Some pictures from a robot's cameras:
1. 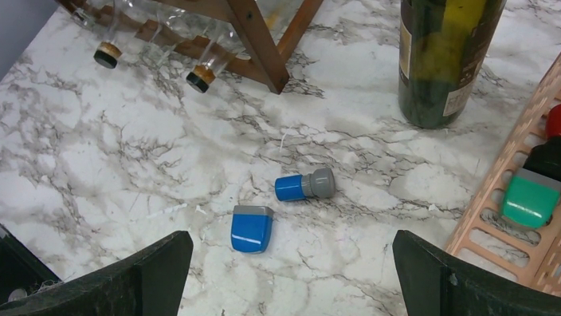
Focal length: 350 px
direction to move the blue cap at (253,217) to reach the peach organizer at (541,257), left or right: right
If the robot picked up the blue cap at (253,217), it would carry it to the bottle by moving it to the right in the frame.
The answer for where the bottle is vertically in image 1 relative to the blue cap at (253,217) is up.
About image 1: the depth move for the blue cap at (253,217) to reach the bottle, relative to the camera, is closer
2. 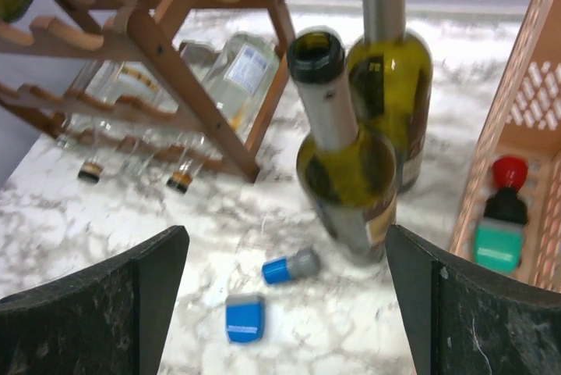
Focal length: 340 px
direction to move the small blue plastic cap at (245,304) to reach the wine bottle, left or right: right
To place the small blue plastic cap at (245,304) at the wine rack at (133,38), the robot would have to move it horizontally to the left in the image.
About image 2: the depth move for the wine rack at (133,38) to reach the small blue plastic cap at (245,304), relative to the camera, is farther
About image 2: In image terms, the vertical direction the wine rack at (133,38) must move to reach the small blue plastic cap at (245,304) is down.
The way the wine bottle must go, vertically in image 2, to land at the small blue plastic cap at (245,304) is down.
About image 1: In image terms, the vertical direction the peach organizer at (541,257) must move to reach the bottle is up.
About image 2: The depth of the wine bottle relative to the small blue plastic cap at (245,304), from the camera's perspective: closer.
